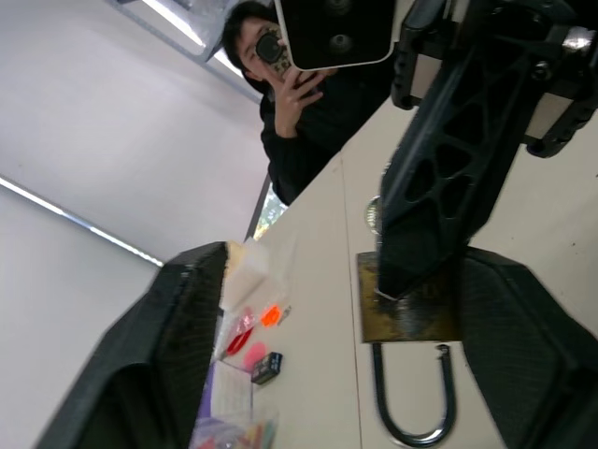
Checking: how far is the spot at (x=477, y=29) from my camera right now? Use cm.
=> About 9.5cm from the camera.
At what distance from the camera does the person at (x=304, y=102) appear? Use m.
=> It's roughly 0.867m from the lens.
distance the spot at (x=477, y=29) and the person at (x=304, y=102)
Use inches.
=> The distance is about 31.9in.
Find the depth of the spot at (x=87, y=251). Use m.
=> Its depth is about 0.915m.
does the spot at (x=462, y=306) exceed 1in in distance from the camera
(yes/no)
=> yes
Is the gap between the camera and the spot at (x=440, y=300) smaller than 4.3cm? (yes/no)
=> no
